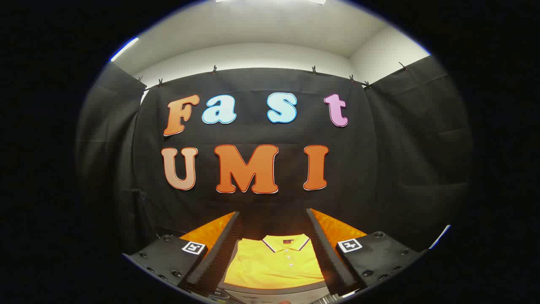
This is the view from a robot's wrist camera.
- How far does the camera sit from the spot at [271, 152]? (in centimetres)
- I'd estimate 77.3 centimetres.
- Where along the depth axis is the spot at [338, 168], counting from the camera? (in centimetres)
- Somewhere near 81.3 centimetres.
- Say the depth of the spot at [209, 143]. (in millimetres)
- The camera is 744 millimetres from the spot at [209, 143].
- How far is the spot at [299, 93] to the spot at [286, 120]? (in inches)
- About 10.6 inches, straight-line.
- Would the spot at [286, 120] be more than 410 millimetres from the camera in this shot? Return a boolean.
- True
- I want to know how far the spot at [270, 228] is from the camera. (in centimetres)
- I'd say 72.6 centimetres.
